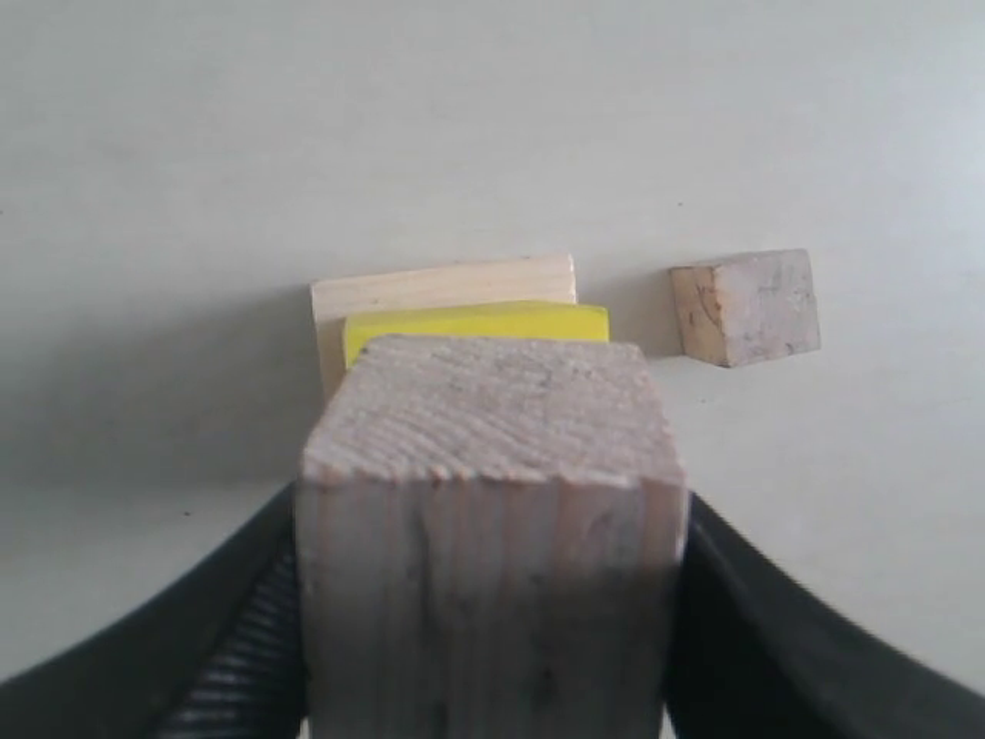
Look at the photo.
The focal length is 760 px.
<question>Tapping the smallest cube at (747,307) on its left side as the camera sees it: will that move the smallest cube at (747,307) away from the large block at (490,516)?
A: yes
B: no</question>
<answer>A: yes</answer>
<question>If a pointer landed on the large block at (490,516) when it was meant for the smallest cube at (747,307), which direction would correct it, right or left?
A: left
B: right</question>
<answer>B: right</answer>
